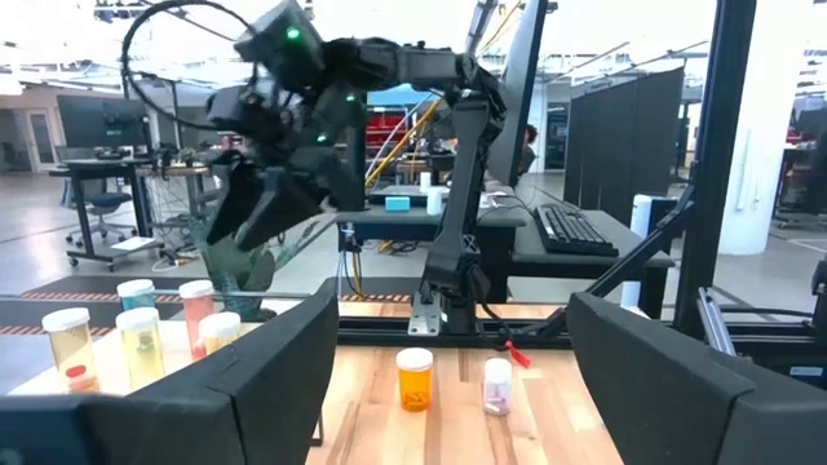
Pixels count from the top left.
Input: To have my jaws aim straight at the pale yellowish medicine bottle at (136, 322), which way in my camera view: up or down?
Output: Down.
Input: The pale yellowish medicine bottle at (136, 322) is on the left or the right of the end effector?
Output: Left.
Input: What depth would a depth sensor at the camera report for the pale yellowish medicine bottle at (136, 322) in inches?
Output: 12.1 inches.
